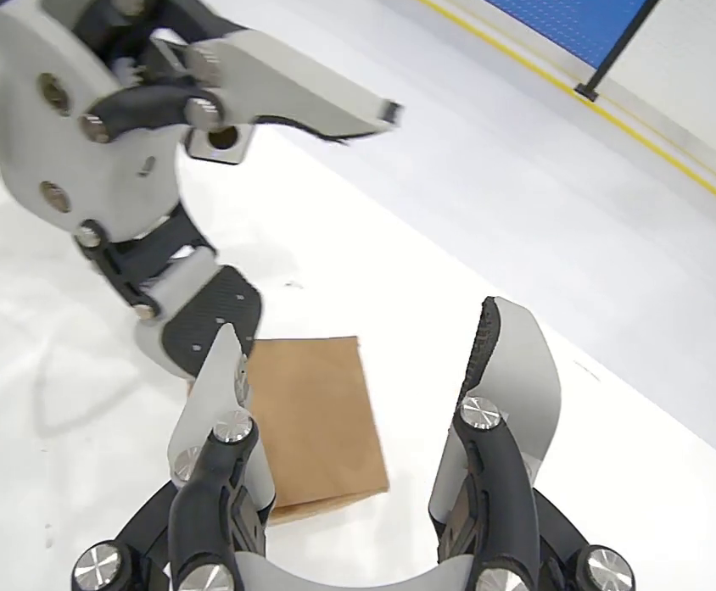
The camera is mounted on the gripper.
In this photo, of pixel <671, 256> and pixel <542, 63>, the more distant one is pixel <542, 63>.
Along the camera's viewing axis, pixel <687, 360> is 1.32 m out.
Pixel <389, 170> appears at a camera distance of 1.41 m.
